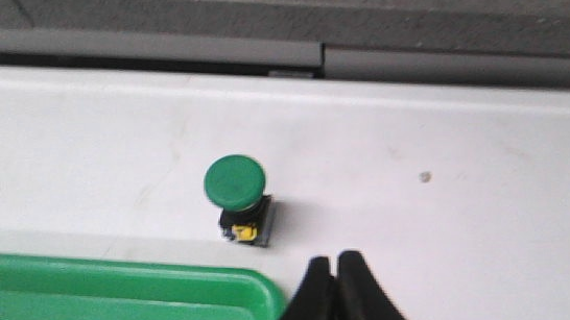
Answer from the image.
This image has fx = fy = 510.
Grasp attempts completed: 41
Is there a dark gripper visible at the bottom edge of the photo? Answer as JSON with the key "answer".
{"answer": "yes"}
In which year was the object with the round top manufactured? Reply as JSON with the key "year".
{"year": "can't tell from the photo"}
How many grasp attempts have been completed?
41 grasp attempts have been completed.
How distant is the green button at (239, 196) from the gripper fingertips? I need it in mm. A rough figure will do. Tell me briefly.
The green button at (239, 196) is 202 mm away.
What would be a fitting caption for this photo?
A round green-topped object sits on a pale surface, with the dark tips of a gripper below.
